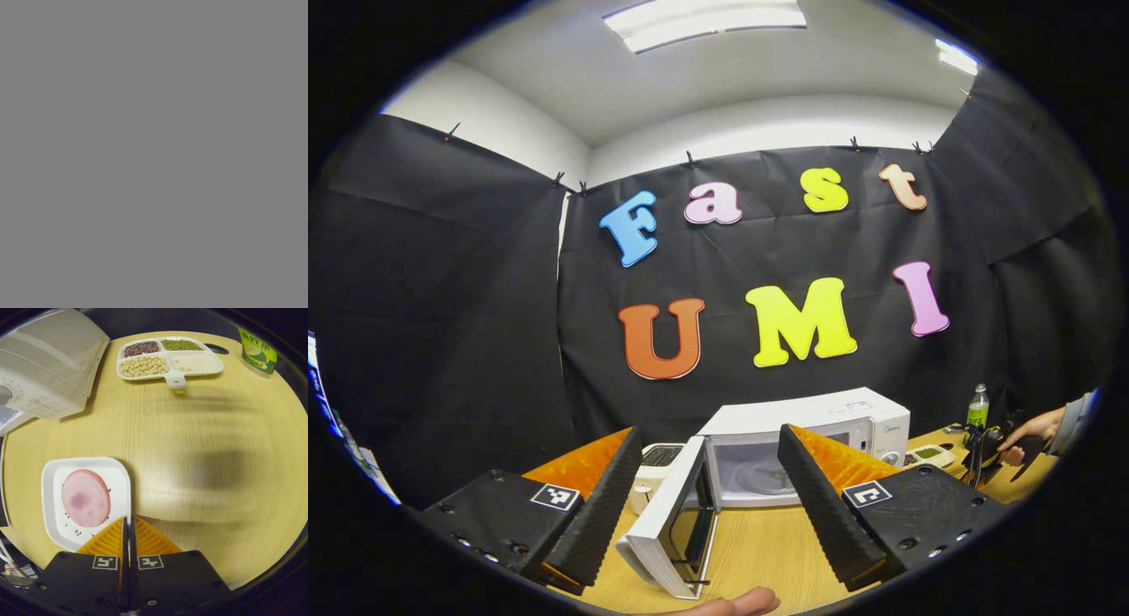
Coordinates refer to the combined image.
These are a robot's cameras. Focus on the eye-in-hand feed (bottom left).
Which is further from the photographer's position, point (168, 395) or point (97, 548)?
point (168, 395)

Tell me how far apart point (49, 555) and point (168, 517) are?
31.3 centimetres

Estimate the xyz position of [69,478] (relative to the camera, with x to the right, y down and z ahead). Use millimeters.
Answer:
(-116, 27, 164)

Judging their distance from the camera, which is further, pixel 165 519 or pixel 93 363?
pixel 93 363

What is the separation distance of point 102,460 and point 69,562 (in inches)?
4.89

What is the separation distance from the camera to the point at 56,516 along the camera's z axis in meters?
0.170

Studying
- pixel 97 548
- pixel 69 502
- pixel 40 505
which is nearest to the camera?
pixel 97 548

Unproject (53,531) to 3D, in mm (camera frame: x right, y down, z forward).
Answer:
(-162, 137, 156)

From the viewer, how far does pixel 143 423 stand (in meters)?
0.168

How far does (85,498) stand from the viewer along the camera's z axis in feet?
0.516

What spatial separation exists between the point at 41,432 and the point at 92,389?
5.68 inches

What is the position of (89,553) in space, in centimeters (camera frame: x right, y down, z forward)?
(-4.1, 7.4, 6.8)

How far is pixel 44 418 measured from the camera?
0.160 meters

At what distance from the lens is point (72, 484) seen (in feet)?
0.532

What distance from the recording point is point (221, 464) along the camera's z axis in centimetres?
14.7

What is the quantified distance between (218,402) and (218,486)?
11.9 centimetres

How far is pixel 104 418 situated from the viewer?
0.180 metres

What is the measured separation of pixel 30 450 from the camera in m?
0.203

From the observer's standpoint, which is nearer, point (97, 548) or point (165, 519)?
point (97, 548)

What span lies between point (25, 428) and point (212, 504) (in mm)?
421

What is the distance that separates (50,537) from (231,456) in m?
0.297

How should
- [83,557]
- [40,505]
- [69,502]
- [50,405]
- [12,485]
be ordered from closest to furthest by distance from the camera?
1. [83,557]
2. [50,405]
3. [69,502]
4. [40,505]
5. [12,485]

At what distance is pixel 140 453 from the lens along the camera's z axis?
164 mm
